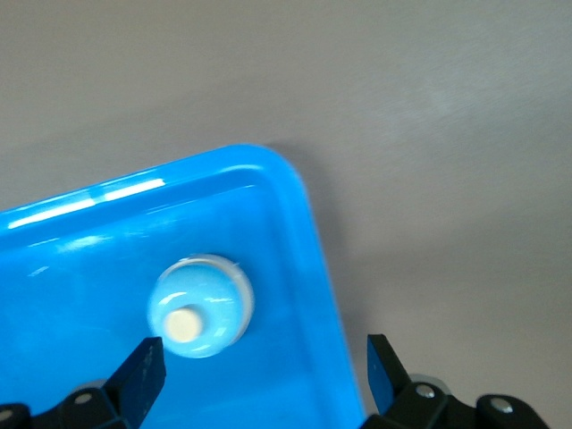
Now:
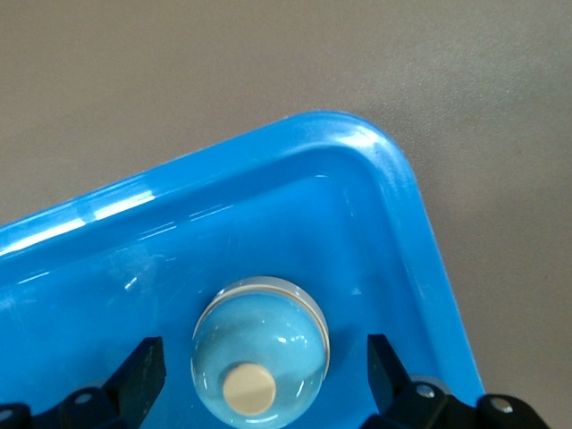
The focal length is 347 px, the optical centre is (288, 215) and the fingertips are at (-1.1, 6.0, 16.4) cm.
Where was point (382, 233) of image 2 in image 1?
[285, 231]
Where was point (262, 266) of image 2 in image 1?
[210, 244]
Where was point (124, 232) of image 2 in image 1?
[118, 213]
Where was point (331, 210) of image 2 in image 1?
[257, 211]
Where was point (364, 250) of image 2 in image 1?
[278, 242]
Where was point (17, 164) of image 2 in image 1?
[41, 159]
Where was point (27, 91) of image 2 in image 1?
[50, 107]
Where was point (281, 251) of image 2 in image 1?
[223, 236]
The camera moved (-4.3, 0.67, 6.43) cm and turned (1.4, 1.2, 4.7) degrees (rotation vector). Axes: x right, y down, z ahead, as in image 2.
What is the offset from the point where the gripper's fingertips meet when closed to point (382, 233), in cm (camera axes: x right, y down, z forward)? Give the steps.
Same point in image 1: (285, 231)
Lens distortion: small
Corrected for the turn = (285, 231) rotated by (-1.4, -1.2, -4.7) degrees = (279, 240)
Parallax in x = 279 - 382 = -103 px
Pixels from centre = 279 - 288 = -9 px
Depth = (focal length · move right - pixels from centre · move ahead) / parallax = (347 · (-4.3) - (-9) · 6.43) / (-103) = (-1492.1 - (-57.87)) / (-103) = -1434.23 / (-103) = 13.9 cm
Right of the camera = (x - centre x) · depth / focal length = (382 - 288) · 13.9 / 347 = 3.8 cm
Down from the camera = (y - centre y) · depth / focal length = (233 - 215) · 13.9 / 347 = 0.7 cm
Offset = (right, down, depth) - fingertips = (3.8, 0.7, 13.9) - (-1.1, 6.0, 16.4) = (4.9, -5.3, -2.5) cm
If I closed now, would that point be between the fingertips? no
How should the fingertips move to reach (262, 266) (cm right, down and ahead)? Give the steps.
Same point in image 1: (210, 244)
Lens distortion: small
Corrected for the turn = (210, 244) rotated by (-1.4, -1.2, -4.7) degrees = (205, 259)
Parallax in x = 205 - 262 = -57 px
Pixels from centre = 205 - 288 = -83 px
Depth = (focal length · move right - pixels from centre · move ahead) / parallax = (347 · (-4.3) - (-83) · 6.43) / (-57) = (-1492.1 - (-533.69)) / (-57) = -958.41 / (-57) = 16.8 cm
Right of the camera = (x - centre x) · depth / focal length = (262 - 288) · 16.8 / 347 = -1.3 cm
Down from the camera = (y - centre y) · depth / focal length = (266 - 215) · 16.8 / 347 = 2.5 cm
Offset = (right, down, depth) - fingertips = (-1.3, 2.5, 16.8) - (-1.1, 6.0, 16.4) = (-0.2, -3.5, 0.4) cm
If I closed now, would that point be between the fingertips? no
